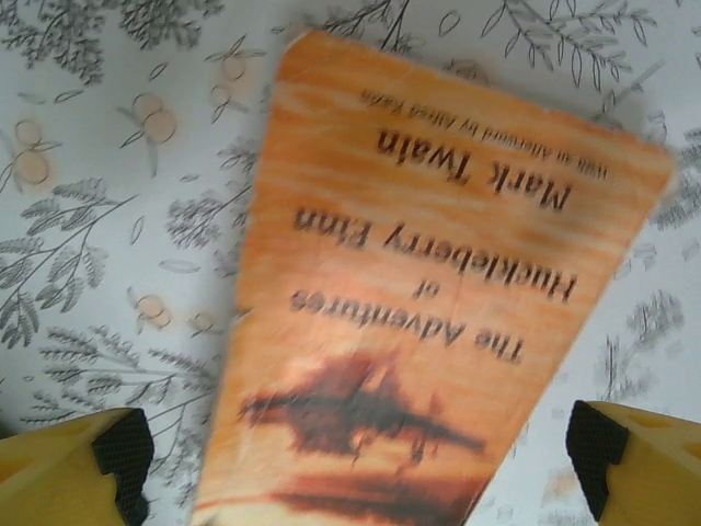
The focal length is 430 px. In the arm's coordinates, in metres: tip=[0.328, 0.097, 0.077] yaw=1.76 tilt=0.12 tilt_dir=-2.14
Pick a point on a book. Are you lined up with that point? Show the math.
Book: at (416, 307)
Going straight down, the gripper lands at: (367, 339)
Offset right in the picture ≈ 0.015 m
Offset up in the picture ≈ 0.010 m
Picture right, in the arm's axes = (cos(yaw), sin(yaw)) = (cos(1.76), sin(1.76)) = (-0.188, 0.982)
Picture up, in the arm's axes = (-sin(yaw), cos(yaw)) = (-0.982, -0.188)
Move = offset right × picture right + offset up × picture up = 0.015 × (-0.188, 0.982) + 0.010 × (-0.982, -0.188) = (-0.013, 0.013) m
Target = tip + move = (0.328, 0.097) + (-0.013, 0.013) = (0.315, 0.110) m
Distance to move = √((-0.013)² + 0.013²) = 0.018 m
Lined up (within 0.02 m)? 0.018 < 0.02, so yes
